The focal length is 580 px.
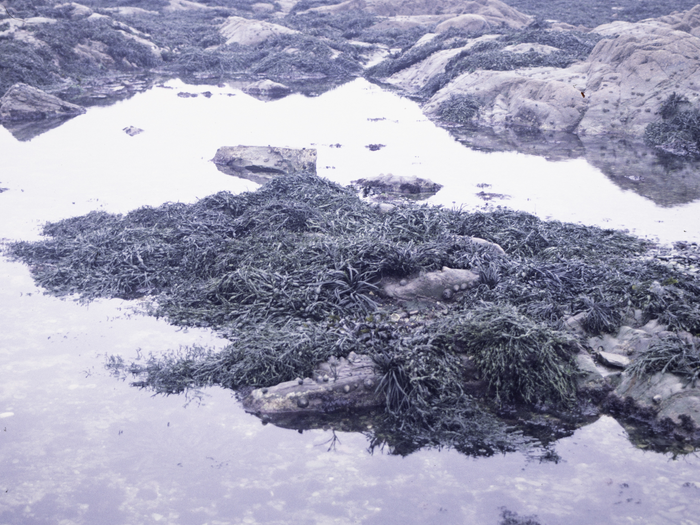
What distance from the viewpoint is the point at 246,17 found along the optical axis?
145ft

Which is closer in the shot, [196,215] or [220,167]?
[196,215]

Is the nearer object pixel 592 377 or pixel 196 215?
pixel 592 377

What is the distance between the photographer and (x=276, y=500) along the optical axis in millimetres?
4541

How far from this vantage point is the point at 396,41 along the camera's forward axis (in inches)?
1412

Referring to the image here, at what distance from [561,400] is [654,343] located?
1.22 metres

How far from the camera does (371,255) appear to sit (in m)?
7.71

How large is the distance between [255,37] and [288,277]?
30193mm

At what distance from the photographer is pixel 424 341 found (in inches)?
243

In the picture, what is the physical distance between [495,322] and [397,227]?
3186mm

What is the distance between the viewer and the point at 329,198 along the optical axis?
10761 mm

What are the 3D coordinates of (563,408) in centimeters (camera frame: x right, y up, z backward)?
(207, -142, -567)

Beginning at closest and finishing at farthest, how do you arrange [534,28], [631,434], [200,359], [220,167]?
[631,434], [200,359], [220,167], [534,28]

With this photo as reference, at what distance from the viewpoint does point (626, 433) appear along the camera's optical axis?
5.34m

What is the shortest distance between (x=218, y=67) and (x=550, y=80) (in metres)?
17.8

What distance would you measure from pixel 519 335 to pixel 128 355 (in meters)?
4.26

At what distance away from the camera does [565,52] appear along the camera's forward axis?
77.0 ft

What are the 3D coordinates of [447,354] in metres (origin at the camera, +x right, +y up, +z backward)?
(1.01, -0.96, -6.01)

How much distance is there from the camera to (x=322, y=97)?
77.1 feet

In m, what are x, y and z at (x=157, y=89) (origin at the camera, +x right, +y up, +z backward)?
(-8.19, 7.37, -24.50)

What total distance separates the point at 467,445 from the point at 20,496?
147 inches

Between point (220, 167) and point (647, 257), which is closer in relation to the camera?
point (647, 257)

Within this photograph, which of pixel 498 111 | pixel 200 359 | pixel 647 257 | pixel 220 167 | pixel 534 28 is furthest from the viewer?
pixel 534 28
